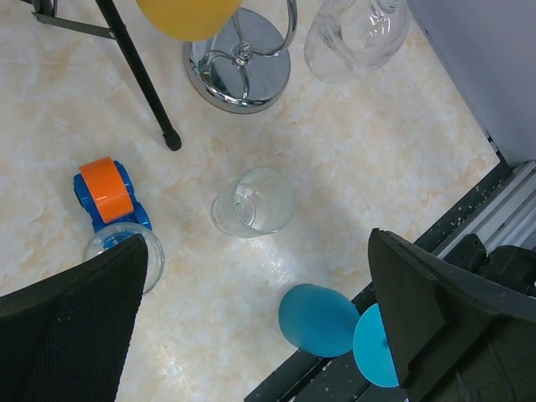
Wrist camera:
Q1. Looking at the gripper, is the blue-and-orange toy near [102, 185] off to its left or its right?
A1. Left.

Q2. Figure out whether the black music stand near [46, 5] lies left or right of the hand.
A2. Left.

Q3. how far do I still have to push forward to be even with the blue-and-orange toy near [102, 185]
Use mm.
A3. Roughly 157 millimeters.

Q4. Project the fingertip-to-black music stand near [46, 5] vector onto the approach axis: how long is it (mm)?
A4. Roughly 328 millimeters.

